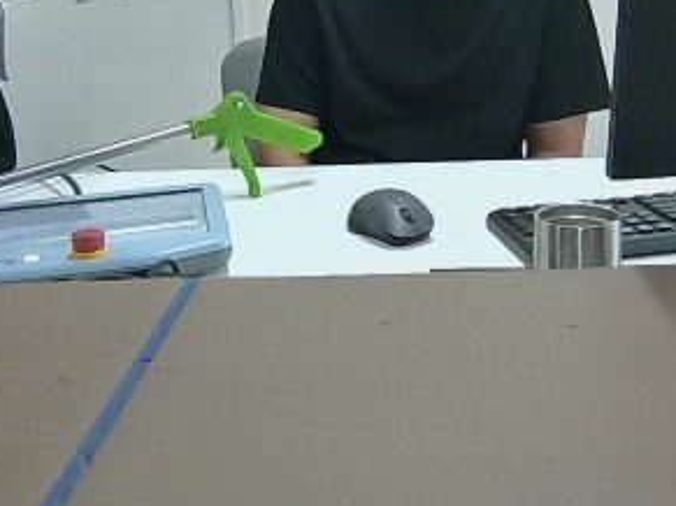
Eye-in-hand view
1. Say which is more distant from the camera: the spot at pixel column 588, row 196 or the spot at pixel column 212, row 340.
spot at pixel column 588, row 196
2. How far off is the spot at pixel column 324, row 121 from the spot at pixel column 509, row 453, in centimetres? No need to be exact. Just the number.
113
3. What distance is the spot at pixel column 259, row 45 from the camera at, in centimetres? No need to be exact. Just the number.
167
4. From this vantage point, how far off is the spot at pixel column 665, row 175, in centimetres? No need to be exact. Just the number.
73
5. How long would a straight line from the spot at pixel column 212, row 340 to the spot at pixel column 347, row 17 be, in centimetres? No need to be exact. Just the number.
99
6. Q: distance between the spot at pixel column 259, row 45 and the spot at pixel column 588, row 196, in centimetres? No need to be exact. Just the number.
69
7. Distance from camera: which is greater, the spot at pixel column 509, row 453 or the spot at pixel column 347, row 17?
spot at pixel column 347, row 17
